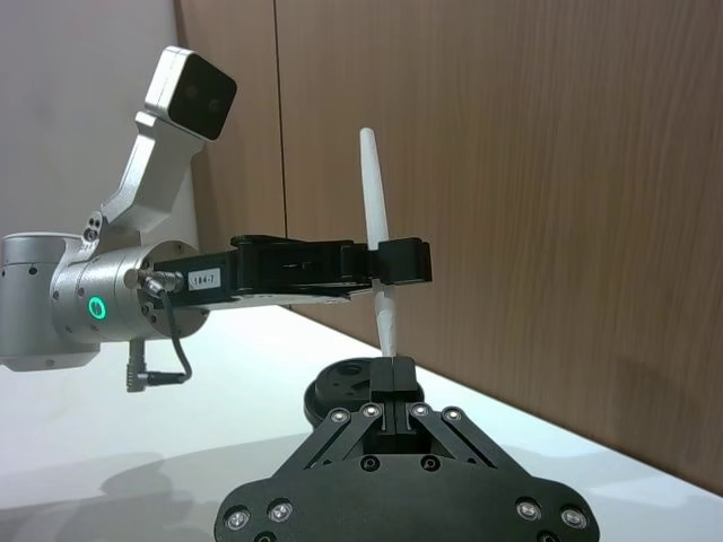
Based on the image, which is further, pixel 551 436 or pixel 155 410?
pixel 155 410

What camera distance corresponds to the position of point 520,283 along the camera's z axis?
1.471ft

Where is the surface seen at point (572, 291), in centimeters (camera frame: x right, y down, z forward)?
(19.4, 1.9, 41.1)

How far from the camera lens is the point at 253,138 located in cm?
75.0

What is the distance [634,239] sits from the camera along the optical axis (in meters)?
0.363

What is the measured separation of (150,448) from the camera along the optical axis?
42.6 cm

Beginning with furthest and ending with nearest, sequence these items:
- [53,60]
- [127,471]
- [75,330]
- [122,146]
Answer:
[122,146]
[53,60]
[127,471]
[75,330]

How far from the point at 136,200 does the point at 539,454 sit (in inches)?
15.40

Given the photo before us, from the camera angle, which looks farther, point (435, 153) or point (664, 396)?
point (435, 153)

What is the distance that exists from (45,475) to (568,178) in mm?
536

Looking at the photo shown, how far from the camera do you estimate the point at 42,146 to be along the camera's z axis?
778 mm

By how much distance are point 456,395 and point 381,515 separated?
42.7cm

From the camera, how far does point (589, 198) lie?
0.382m

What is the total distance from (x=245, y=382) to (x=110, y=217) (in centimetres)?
31.9

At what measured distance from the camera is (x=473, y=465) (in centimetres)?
11.3

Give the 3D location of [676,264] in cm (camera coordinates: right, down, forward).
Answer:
(24.6, -0.5, 34.6)

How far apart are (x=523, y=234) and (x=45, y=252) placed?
389mm

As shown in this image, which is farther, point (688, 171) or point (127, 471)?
point (127, 471)

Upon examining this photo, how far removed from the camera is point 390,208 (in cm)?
55.6

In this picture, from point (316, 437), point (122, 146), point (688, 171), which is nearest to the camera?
point (316, 437)

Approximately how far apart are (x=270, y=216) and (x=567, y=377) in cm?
52.7

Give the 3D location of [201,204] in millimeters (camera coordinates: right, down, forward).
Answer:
(-349, -143, 956)

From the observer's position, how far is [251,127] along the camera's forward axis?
0.745 meters
